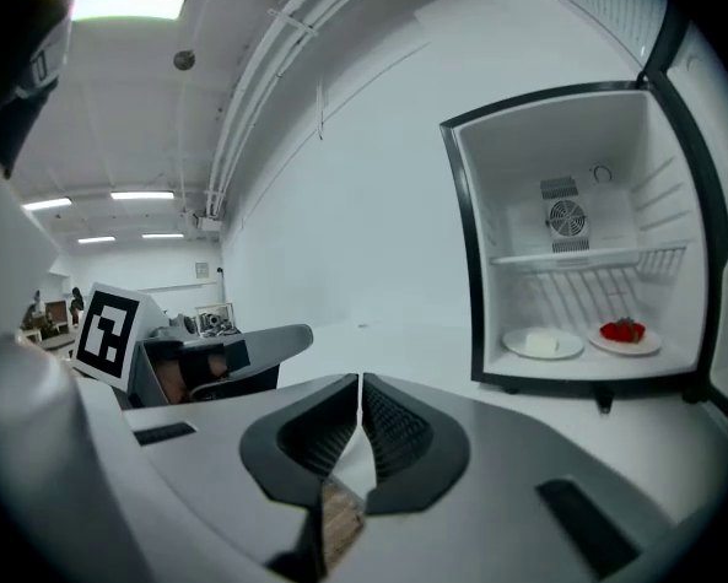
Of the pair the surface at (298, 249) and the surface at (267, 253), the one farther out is the surface at (267, 253).
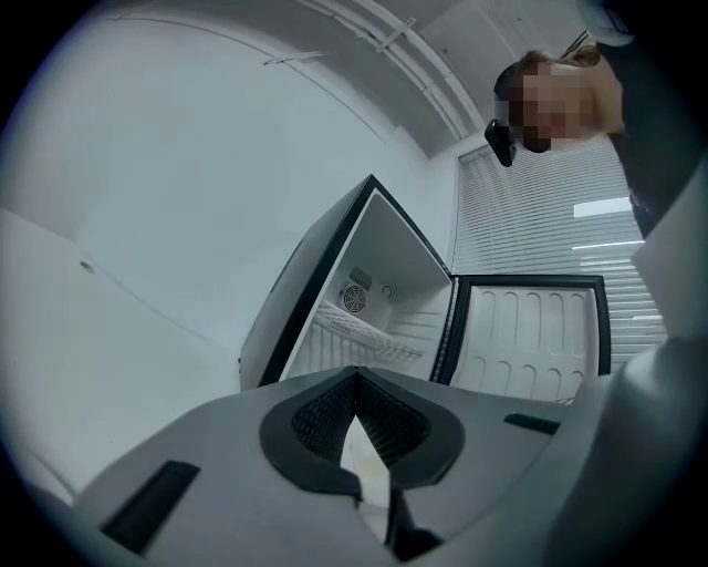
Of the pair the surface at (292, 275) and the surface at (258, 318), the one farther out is the surface at (258, 318).
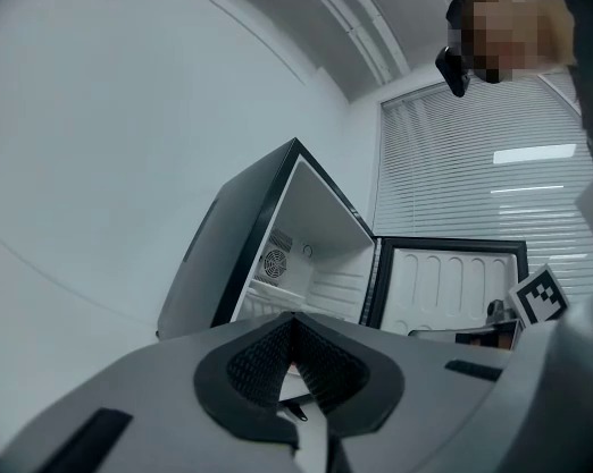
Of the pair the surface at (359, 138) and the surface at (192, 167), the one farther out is the surface at (359, 138).
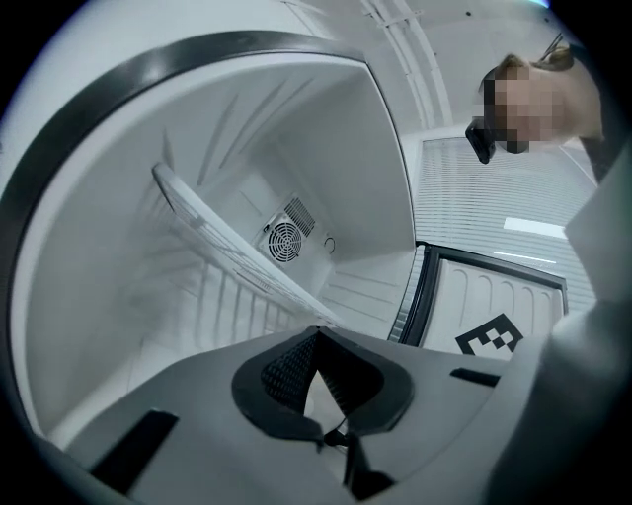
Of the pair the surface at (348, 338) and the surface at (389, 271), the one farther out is the surface at (389, 271).
